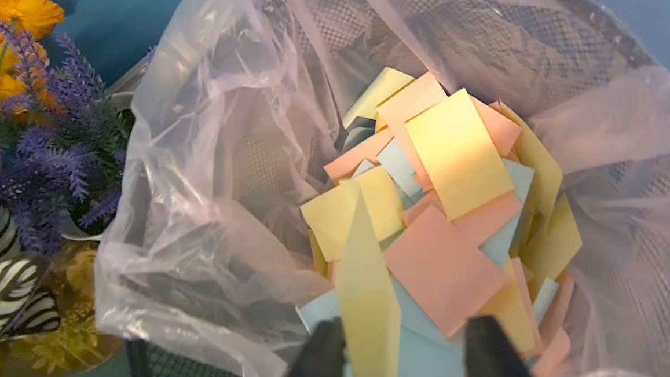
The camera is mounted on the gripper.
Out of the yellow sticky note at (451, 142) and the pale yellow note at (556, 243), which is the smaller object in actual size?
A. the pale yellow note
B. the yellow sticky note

A.

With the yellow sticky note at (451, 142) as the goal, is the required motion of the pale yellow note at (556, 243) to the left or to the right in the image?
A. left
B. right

A.

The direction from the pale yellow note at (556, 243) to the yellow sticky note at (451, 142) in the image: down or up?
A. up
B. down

A.

